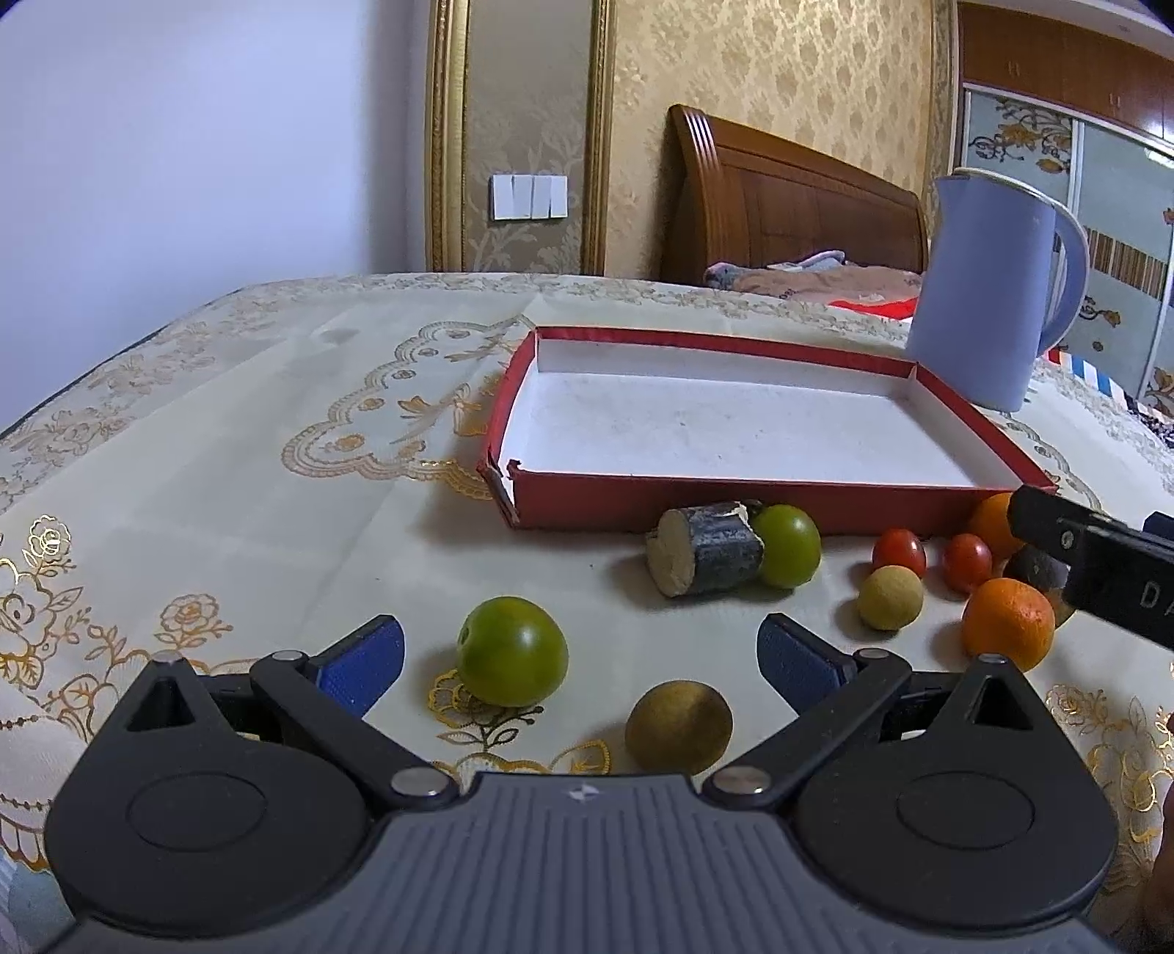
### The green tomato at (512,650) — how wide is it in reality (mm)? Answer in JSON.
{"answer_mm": 34}

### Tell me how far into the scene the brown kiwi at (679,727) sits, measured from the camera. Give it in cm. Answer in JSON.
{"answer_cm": 14.0}

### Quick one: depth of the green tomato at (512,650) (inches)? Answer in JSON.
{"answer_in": 6.0}

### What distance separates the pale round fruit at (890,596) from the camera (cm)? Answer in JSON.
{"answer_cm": 19.0}

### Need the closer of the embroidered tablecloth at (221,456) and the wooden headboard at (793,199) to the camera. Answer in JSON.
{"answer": "embroidered tablecloth"}

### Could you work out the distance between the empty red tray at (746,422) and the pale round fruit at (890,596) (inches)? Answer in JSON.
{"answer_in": 7.0}

